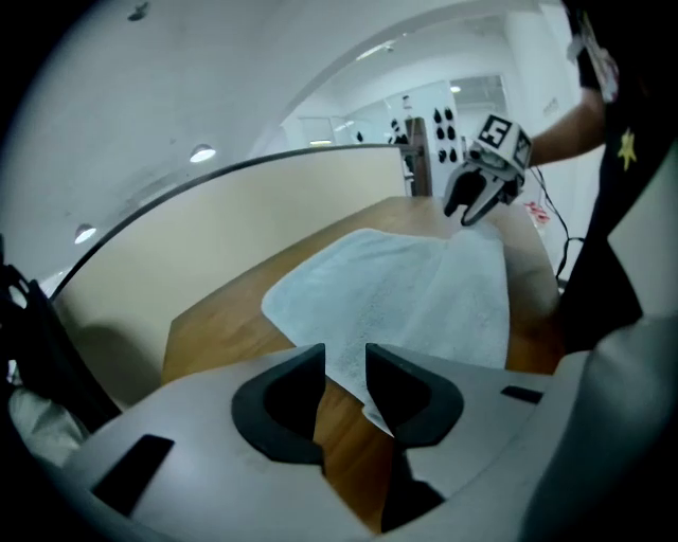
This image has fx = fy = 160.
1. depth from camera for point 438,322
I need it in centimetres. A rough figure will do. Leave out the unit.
16
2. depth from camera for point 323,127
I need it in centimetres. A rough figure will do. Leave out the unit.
267
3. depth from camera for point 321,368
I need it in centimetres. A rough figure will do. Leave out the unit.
9
